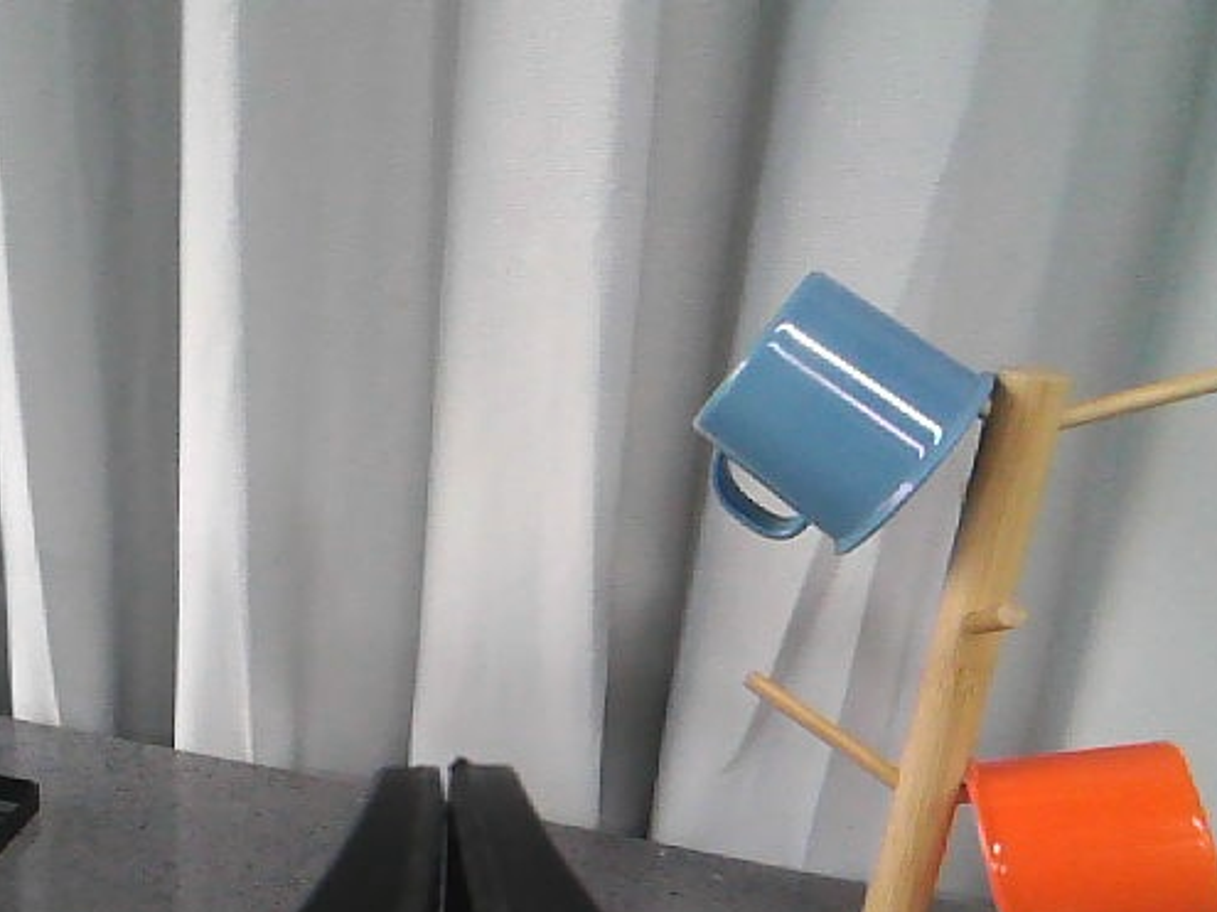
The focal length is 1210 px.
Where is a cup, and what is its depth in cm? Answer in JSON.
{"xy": [844, 406], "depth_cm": 37.3}
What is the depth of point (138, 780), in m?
0.653
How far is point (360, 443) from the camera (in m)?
0.620
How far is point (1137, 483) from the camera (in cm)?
53.1
